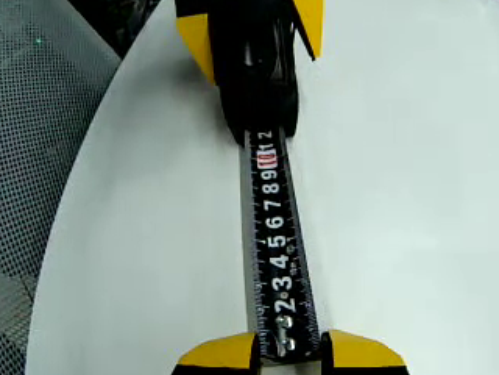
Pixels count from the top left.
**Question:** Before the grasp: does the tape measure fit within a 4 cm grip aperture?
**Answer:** Yes.

